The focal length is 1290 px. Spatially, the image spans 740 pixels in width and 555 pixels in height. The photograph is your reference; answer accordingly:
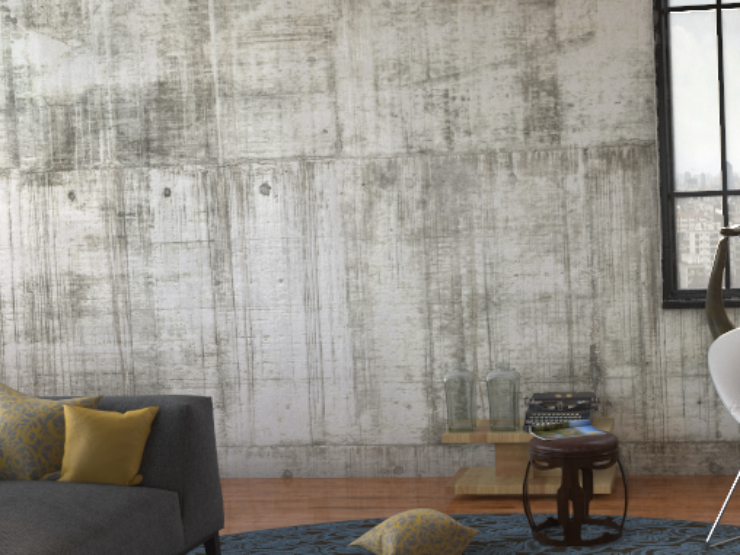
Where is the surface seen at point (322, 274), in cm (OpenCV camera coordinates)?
(-27, -2, 756)

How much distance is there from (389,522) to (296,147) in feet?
8.66

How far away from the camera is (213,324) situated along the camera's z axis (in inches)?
305

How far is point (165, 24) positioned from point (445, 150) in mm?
1829

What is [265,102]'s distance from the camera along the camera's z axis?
7.58 metres

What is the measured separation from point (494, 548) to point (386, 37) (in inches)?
120

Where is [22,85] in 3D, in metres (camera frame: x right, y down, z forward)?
(-2.06, -1.15, 7.95)

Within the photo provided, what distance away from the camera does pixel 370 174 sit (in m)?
7.45

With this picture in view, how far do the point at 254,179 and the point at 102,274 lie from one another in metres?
1.10

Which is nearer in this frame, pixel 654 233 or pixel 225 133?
pixel 654 233

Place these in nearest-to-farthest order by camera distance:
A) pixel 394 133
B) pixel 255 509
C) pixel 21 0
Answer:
pixel 255 509 < pixel 394 133 < pixel 21 0

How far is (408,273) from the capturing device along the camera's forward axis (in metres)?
7.43

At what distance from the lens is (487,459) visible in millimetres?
7381

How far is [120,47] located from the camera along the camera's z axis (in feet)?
25.5

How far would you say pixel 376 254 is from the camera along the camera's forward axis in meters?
7.47

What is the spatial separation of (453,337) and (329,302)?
755 mm

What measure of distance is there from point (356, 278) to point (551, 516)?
200 centimetres

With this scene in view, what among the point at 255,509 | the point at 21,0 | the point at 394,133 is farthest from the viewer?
the point at 21,0

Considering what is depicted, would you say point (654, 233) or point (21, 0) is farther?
point (21, 0)

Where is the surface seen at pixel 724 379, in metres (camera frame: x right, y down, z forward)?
(1.58, 0.46, 5.66)

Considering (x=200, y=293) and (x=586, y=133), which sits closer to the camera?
(x=586, y=133)

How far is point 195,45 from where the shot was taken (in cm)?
766

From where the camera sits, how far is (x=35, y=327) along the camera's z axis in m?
8.02
